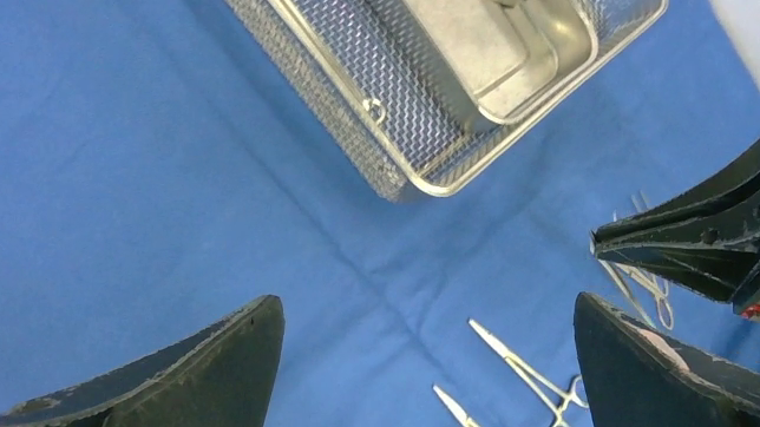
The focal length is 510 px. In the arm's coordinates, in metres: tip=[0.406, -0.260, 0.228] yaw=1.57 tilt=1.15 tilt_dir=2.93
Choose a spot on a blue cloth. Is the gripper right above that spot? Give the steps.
Blue cloth: at (148, 196)
Spot straight below the gripper: (293, 335)
Offset right in the picture ≈ -0.094 m
Offset up in the picture ≈ 0.082 m
Picture right, in the arm's axes = (cos(yaw), sin(yaw)) = (cos(1.57), sin(1.57)) = (0.001, 1.000)
Picture up, in the arm's axes = (-sin(yaw), cos(yaw)) = (-1.000, 0.001)
Move = offset right × picture right + offset up × picture up = -0.094 × (0.001, 1.000) + 0.082 × (-1.000, 0.001) = (-0.082, -0.094) m
Target = tip + move = (0.406, -0.260) + (-0.082, -0.094) = (0.324, -0.354) m
Distance to move = √((-0.082)² + (-0.094)²) = 0.125 m
Lined up (within 0.02 m)? 0.125 ≥ 0.02, so no
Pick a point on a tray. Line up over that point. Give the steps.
Tray: at (489, 27)
Spot straight below the gripper: (293, 335)
Offset right in the picture ≈ 0.151 m
Offset up in the picture ≈ 0.268 m
Picture right, in the arm's axes = (cos(yaw), sin(yaw)) = (cos(1.57), sin(1.57)) = (0.001, 1.000)
Picture up, in the arm's axes = (-sin(yaw), cos(yaw)) = (-1.000, 0.001)
Move = offset right × picture right + offset up × picture up = 0.151 × (0.001, 1.000) + 0.268 × (-1.000, 0.001) = (-0.268, 0.151) m
Target = tip + move = (0.406, -0.260) + (-0.268, 0.151) = (0.138, -0.109) m
Distance to move = √((-0.268)² + 0.151²) = 0.308 m
Lined up before moving (within 0.02 m)? 0.308 ≥ 0.02, so no
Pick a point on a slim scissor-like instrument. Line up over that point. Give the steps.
Slim scissor-like instrument: at (526, 373)
Spot straight below the gripper: (293, 335)
Offset right in the picture ≈ 0.188 m
Offset up in the picture ≈ -0.027 m
Picture right, in the arm's axes = (cos(yaw), sin(yaw)) = (cos(1.57), sin(1.57)) = (0.001, 1.000)
Picture up, in the arm's axes = (-sin(yaw), cos(yaw)) = (-1.000, 0.001)
Move = offset right × picture right + offset up × picture up = 0.188 × (0.001, 1.000) + (-0.027) × (-1.000, 0.001) = (0.027, 0.188) m
Target = tip + move = (0.406, -0.260) + (0.027, 0.188) = (0.433, -0.072) m
Distance to move = √(0.027² + 0.188²) = 0.190 m
Lined up before moving (within 0.02 m)? 0.190 ≥ 0.02, so no
